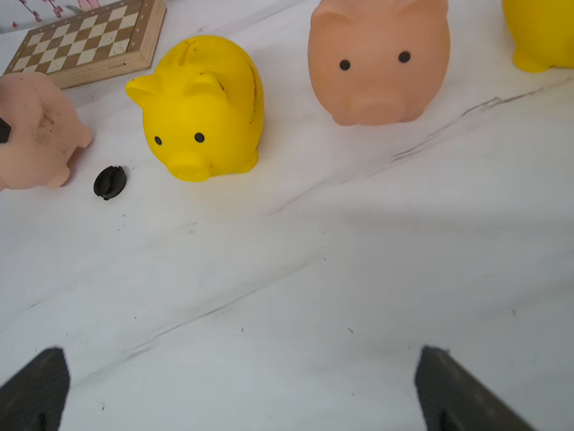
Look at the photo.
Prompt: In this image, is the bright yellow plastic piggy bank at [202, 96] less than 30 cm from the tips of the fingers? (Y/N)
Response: Y

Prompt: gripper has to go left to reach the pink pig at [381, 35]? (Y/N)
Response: N

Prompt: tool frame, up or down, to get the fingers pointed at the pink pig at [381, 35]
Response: up

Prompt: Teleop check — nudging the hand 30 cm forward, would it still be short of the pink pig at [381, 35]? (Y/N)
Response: N

